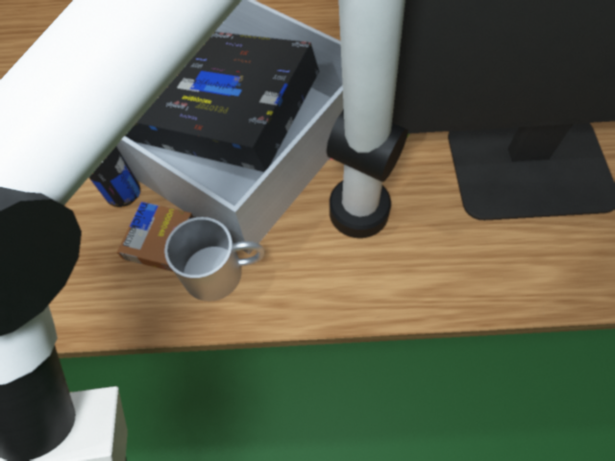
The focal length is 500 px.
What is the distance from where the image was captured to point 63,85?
196 mm

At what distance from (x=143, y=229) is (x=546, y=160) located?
1.924 feet

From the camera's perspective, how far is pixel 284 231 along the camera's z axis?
706 mm

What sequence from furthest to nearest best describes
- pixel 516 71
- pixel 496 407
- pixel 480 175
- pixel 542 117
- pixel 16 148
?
pixel 496 407
pixel 480 175
pixel 542 117
pixel 516 71
pixel 16 148

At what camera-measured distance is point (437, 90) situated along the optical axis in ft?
1.904

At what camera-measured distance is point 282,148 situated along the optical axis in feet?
2.522

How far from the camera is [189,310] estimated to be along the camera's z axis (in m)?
0.657

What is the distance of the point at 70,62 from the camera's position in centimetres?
19.7

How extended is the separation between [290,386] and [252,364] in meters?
0.128

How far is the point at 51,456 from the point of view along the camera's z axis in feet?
0.913

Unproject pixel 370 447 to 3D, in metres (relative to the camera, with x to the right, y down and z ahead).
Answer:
(0.167, 0.576, 1.328)

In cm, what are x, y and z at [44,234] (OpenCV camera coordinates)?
(-10.9, 0.2, 20.8)

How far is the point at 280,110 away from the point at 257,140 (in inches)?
2.48

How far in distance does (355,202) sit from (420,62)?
0.188 meters

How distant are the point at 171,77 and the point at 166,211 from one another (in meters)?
0.495

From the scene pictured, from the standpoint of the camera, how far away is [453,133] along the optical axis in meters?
0.763

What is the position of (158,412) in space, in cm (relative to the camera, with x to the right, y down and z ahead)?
(-41.4, 50.5, 138.7)

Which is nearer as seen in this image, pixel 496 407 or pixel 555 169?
pixel 555 169

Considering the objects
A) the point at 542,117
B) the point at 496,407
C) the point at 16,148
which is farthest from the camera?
the point at 496,407

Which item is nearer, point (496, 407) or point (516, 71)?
point (516, 71)

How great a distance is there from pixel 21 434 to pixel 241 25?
2.312 ft

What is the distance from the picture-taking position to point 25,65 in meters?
0.198

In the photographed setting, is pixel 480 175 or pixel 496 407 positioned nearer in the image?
pixel 480 175
